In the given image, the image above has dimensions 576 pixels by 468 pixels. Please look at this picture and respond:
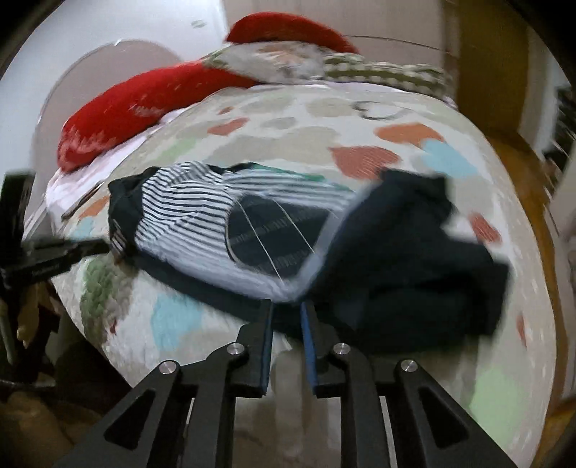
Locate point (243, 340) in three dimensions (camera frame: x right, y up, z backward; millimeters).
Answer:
(-17, -38, -85)

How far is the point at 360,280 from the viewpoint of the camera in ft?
0.387

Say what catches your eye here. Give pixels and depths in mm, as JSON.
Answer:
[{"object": "pants", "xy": [384, 264], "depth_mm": 116}]

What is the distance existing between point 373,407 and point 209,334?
124 millimetres

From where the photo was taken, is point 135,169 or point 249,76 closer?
point 135,169

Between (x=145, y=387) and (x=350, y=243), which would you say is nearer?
(x=145, y=387)

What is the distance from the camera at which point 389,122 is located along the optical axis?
299mm

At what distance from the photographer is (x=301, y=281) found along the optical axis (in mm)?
126

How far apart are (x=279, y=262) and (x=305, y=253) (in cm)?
1.7

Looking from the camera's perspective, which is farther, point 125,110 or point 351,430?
point 125,110

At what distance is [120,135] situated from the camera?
1.941ft

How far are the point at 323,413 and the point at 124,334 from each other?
0.181 m

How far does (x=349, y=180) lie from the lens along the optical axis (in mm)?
218

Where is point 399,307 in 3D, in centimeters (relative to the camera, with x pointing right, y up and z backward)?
(6.3, -3.3, -10.7)

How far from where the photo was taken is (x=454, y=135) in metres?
0.247

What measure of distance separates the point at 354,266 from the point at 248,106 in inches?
19.75

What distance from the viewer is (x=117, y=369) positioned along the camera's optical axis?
140 mm

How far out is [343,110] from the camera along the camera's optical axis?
35.6cm
